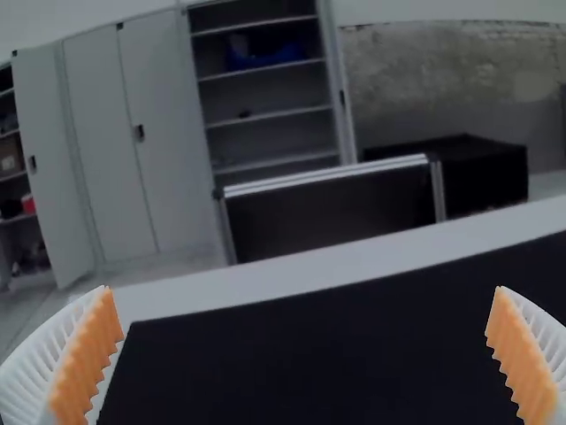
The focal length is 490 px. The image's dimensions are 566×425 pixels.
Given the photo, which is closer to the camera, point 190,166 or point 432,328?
point 432,328

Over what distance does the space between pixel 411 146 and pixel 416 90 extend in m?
0.602

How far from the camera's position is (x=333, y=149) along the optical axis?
3938 millimetres

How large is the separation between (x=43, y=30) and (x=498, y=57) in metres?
4.176

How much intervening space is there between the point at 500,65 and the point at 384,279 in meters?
4.021

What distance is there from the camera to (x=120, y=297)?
1021 mm

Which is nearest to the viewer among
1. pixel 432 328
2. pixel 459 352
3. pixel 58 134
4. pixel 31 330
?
pixel 459 352

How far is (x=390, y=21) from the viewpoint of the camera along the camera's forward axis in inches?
154.70

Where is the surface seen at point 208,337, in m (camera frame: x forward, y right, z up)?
(0.761, -0.163, -0.190)

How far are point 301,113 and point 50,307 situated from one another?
2.507 meters

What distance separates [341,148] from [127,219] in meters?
1.739

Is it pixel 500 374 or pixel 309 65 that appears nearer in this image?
pixel 500 374

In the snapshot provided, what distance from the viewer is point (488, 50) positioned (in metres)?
4.090

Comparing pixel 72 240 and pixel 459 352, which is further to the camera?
pixel 72 240

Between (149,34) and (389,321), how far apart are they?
10.534ft

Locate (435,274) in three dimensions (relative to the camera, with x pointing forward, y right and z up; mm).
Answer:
(870, 234, -99)

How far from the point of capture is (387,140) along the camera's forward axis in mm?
4245

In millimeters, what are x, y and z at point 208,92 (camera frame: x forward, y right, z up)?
(3726, -804, 1029)

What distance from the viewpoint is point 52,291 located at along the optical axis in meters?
3.424

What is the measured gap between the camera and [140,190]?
3543 mm

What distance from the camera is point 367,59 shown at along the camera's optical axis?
4.027m

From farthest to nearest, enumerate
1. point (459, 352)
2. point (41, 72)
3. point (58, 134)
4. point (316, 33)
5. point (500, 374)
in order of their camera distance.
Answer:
1. point (316, 33)
2. point (58, 134)
3. point (41, 72)
4. point (459, 352)
5. point (500, 374)

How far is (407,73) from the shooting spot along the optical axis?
13.435ft
